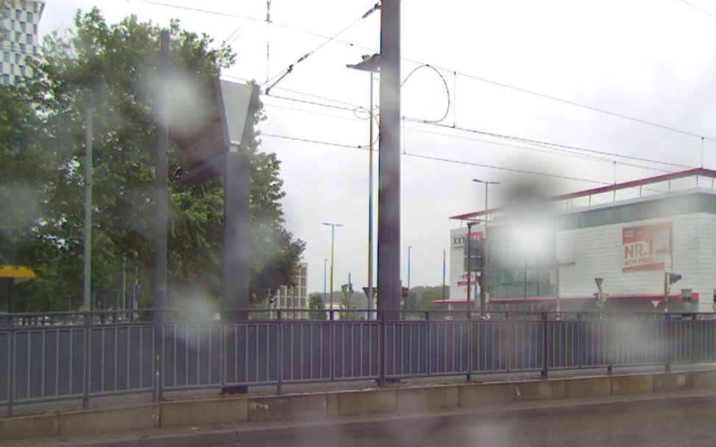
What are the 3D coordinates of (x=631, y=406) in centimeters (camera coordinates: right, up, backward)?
(394, -252, -1012)

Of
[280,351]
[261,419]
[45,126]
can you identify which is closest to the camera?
[261,419]

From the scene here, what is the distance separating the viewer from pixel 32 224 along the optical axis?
3692cm

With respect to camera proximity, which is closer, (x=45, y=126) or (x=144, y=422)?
(x=144, y=422)

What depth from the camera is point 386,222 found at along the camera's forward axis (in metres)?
9.86

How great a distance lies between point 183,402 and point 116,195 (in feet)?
100

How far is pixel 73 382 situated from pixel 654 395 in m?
8.29

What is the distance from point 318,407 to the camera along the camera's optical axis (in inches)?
334

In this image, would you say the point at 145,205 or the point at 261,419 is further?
the point at 145,205

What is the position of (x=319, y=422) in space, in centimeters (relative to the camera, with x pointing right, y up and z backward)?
(-43, -215, -800)

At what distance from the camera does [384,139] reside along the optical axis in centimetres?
999

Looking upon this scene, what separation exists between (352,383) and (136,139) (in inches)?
1505

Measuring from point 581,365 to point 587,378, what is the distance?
67cm

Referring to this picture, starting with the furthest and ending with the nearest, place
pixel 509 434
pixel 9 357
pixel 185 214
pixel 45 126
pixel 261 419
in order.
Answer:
pixel 45 126
pixel 185 214
pixel 509 434
pixel 261 419
pixel 9 357

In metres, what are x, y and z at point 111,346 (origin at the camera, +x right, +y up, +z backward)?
(-2.56, -1.24, -7.48)

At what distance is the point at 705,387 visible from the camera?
11.6 meters

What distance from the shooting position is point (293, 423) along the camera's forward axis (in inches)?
311

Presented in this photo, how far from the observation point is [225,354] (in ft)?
26.6

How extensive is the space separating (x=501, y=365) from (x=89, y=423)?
18.4 ft

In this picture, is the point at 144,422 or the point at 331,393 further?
the point at 331,393

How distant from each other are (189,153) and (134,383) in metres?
3.13

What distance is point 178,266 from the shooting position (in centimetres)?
3552

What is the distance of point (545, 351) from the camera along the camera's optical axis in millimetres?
10626
